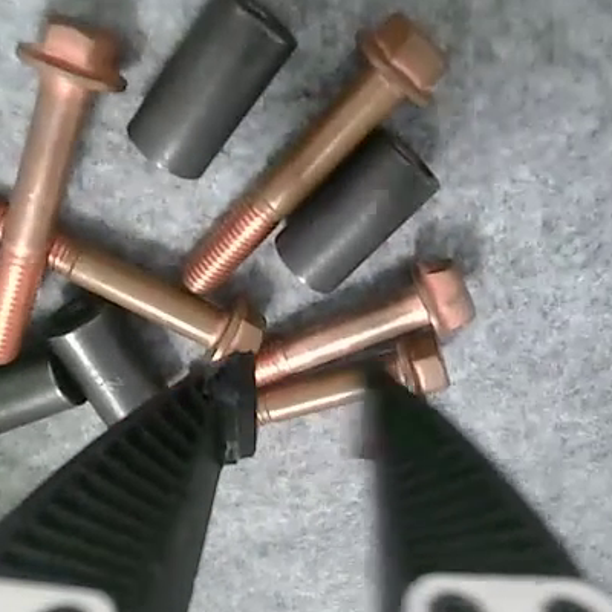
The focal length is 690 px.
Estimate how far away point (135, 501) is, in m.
0.093
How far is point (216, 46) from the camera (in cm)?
12.4
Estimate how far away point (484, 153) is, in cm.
15.2
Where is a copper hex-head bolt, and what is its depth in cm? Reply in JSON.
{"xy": [404, 71], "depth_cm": 12.8}
